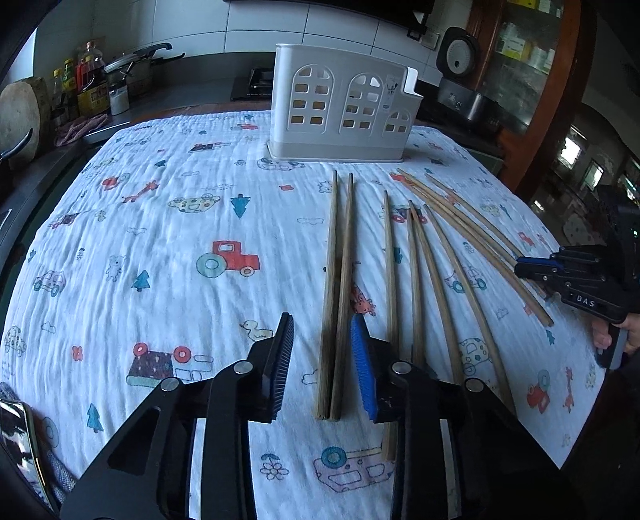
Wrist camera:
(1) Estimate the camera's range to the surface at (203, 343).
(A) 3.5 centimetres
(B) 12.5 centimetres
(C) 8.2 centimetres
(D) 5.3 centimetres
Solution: B
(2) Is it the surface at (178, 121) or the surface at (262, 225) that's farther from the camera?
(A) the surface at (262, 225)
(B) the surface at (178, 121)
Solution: B
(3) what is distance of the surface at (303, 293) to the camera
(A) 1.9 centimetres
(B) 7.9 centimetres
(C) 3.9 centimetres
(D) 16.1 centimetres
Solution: D
